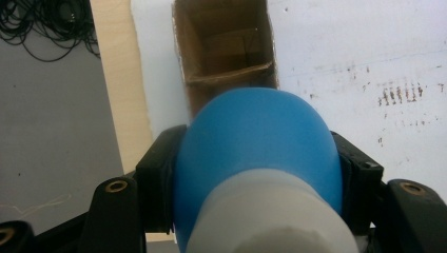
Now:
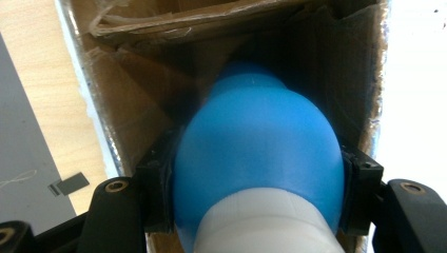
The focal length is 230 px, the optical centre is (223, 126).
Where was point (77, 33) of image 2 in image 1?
[184, 81]
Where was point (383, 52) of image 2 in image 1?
[278, 86]
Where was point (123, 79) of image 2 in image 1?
[193, 98]
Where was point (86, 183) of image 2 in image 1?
hidden
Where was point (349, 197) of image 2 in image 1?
on the gripper
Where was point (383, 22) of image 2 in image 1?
[276, 78]
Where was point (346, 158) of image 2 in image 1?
on the gripper
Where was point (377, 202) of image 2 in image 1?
on the gripper
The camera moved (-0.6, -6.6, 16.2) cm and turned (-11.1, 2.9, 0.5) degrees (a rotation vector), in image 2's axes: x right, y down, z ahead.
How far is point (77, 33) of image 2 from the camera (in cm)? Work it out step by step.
In image 1: (184, 81)
Lens distortion: small
With the camera's turn undone = (184, 81) rotated by (11.1, -2.9, -0.5) degrees = (169, 32)
Parallax in x = 169 - 77 = 92 px
Pixels from centre = 169 - 223 = -54 px
Depth = (focal length * move right - pixels from centre * move ahead) / parallax = (230 * (-0.6) - (-54) * 16.2) / 92 = (-138 - (-874.8)) / 92 = 736.8 / 92 = 8.0 cm
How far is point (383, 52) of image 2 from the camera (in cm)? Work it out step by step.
In image 1: (278, 86)
Lens distortion: small
With the camera's turn undone = (278, 86) rotated by (11.1, -2.9, -0.5) degrees = (268, 38)
Parallax in x = 268 - 383 = -115 px
Pixels from centre = 268 - 223 = 45 px
Depth = (focal length * move right - pixels from centre * move ahead) / parallax = (230 * (-0.6) - 45 * 16.2) / (-115) = (-138 - 729) / (-115) = -867 / (-115) = 7.5 cm
